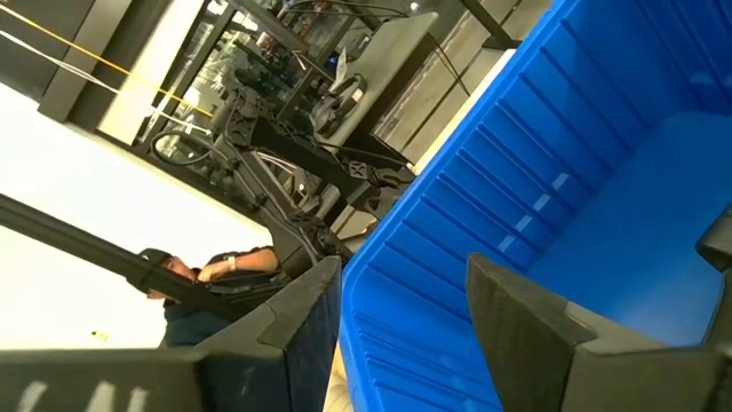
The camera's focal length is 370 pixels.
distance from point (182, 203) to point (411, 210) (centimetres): 347.1
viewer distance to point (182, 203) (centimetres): 338.9
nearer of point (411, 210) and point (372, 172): point (411, 210)
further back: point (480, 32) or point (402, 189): point (480, 32)
